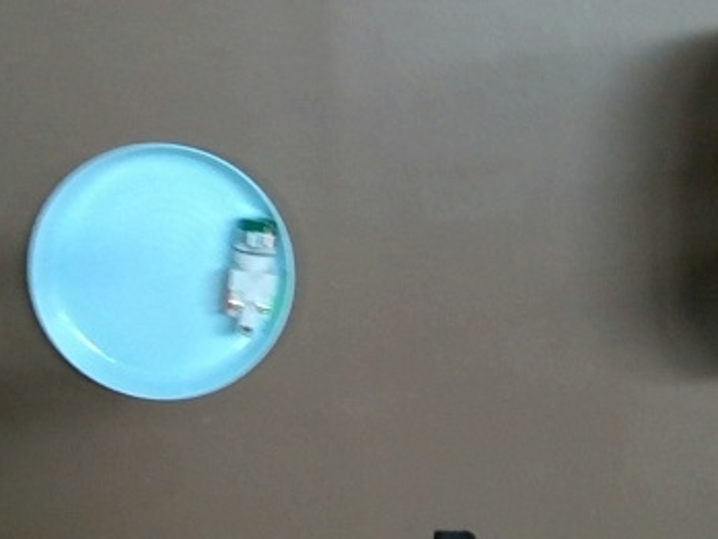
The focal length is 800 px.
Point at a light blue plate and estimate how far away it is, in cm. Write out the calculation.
Pixel: (128, 262)
Edges: (27, 271), (293, 271)
Span in the image = 293 - 27 = 266 px
True span ≈ 18.7 cm
Depth = focal length * true span / span in the image = 800 * 18.7 / 266 = 56.2 cm
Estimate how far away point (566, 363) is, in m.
0.592
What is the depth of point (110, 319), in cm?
57.8
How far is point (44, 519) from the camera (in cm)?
61.3
